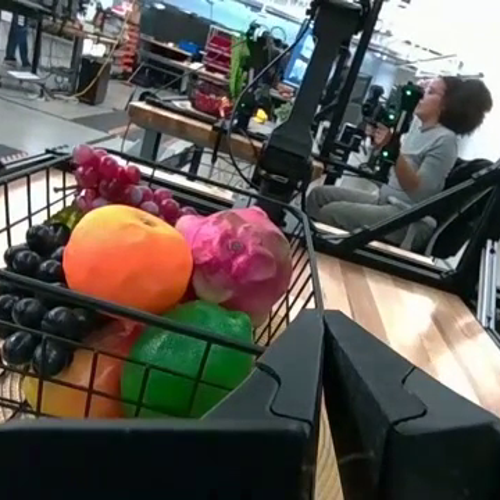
> How wide is the pink dragon fruit at (236,240), for grasping purposes (cm)? Number only.
6.8
> Depth estimate for the pink dragon fruit at (236,240), please. Answer in cm. Number only.
29.9
